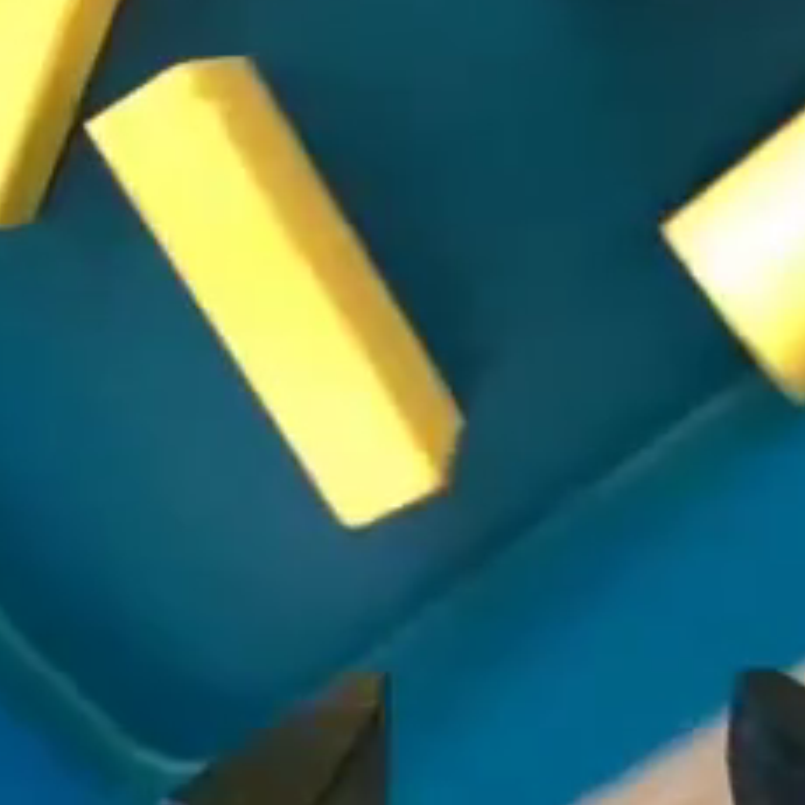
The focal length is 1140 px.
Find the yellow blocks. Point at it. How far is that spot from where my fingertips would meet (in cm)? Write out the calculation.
Where the fingertips would meet: at (581, 727), depth ≈ 11.0 cm
Yellow blocks: at (281, 285), depth ≈ 13.9 cm
Forward = object depth − fingertip depth = 13.9 − 11.0 = 2.9 cm
Right of the fingertips ≈ -3.4 cm
Down from the fingertips ≈ -4.9 cm
Straight-line distance = √(forward² + right² + down²) = √(2.9² + (-3.4)² + (-4.9)²) = 6.6 cm
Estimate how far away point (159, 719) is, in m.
0.204
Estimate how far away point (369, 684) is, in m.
0.101
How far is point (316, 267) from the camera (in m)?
0.140
